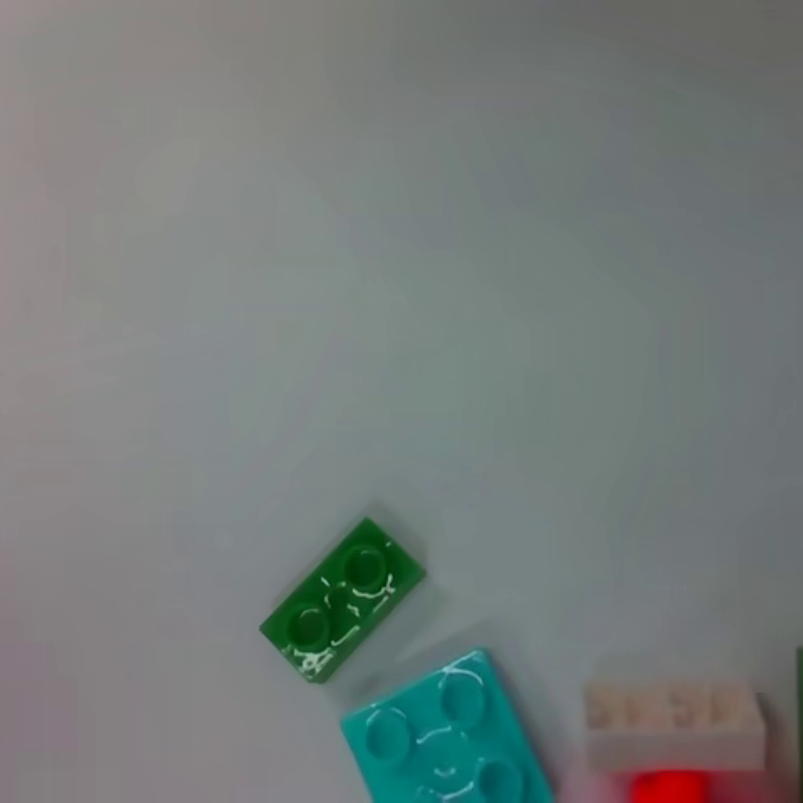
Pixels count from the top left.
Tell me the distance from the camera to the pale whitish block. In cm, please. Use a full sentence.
The estimated depth of the pale whitish block from the camera is 19 centimetres.
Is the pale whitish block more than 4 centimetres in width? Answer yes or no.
No
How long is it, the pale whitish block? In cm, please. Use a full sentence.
The longest visible dimension of the pale whitish block is 3 centimetres.
